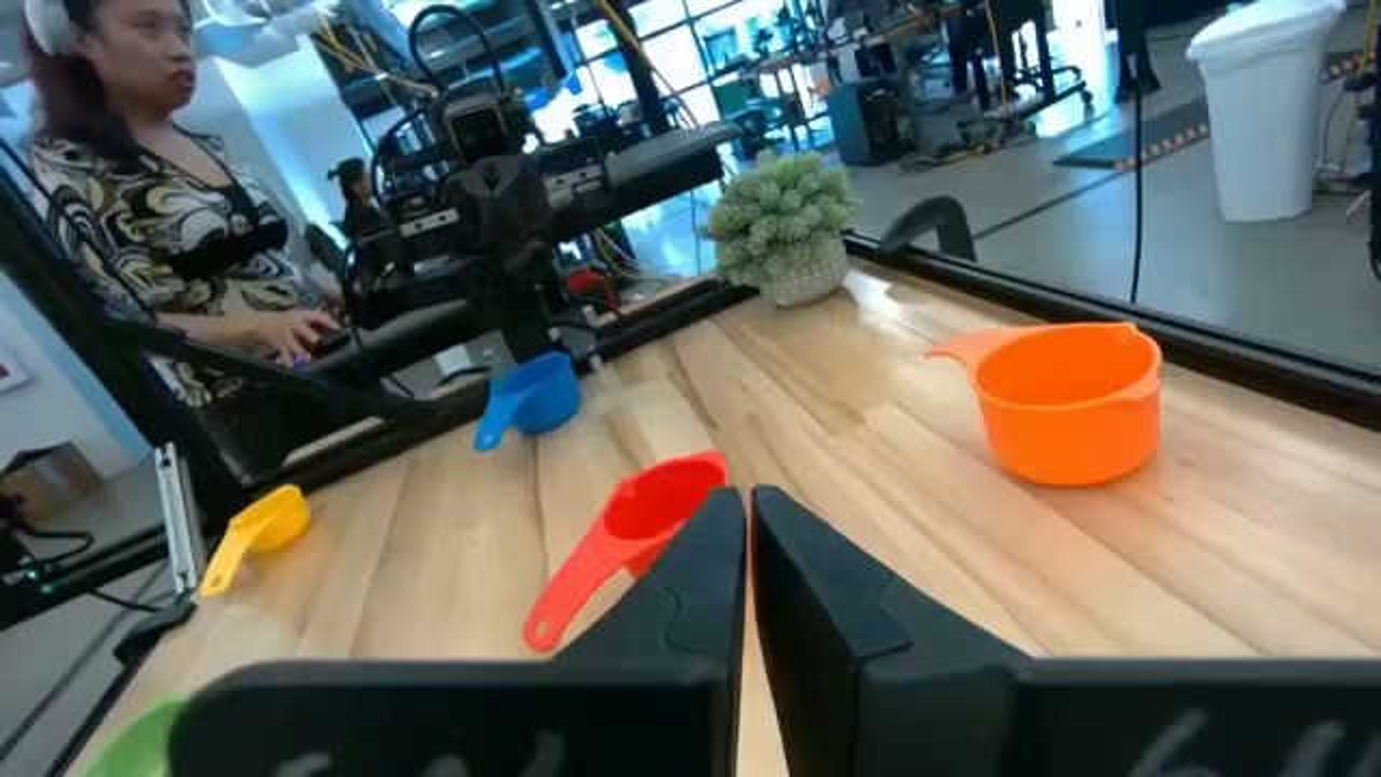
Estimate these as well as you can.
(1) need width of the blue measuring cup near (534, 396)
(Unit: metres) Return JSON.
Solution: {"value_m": 0.088}
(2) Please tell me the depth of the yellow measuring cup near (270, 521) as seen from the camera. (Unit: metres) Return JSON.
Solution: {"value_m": 0.630}
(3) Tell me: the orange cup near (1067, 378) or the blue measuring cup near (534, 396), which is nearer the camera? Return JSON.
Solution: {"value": "orange cup"}
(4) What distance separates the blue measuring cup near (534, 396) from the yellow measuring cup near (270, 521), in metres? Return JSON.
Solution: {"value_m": 0.266}
